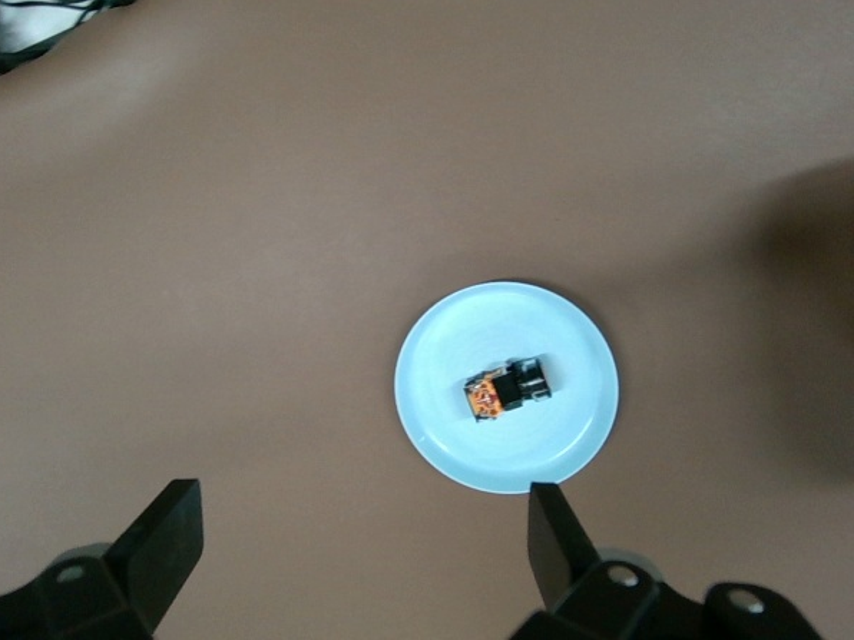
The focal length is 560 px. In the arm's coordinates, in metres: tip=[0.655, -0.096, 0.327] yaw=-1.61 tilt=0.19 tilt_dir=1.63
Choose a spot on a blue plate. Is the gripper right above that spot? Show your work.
Blue plate: at (489, 324)
Spot straight below the gripper: (457, 334)
Gap right in the image ≈ 0.028 m
Gap up in the image ≈ 0.009 m
Image right, in the arm's axes = (cos(yaw), sin(yaw)) = (cos(-1.61), sin(-1.61)) = (-0.039, -0.999)
Image up, in the arm's axes = (-sin(yaw), cos(yaw)) = (0.999, -0.039)
Move = gap right · image right + gap up · image up = 0.028 · (-0.039, -0.999) + 0.009 · (0.999, -0.039) = (0.008, -0.028) m
New position = tip + move = (0.655, -0.096) + (0.008, -0.028) = (0.663, -0.124) m
Length of the move = √(0.008² + (-0.028)²) = 0.029 m
Lined up (within 0.02 m)? 0.029 ≥ 0.02, so no
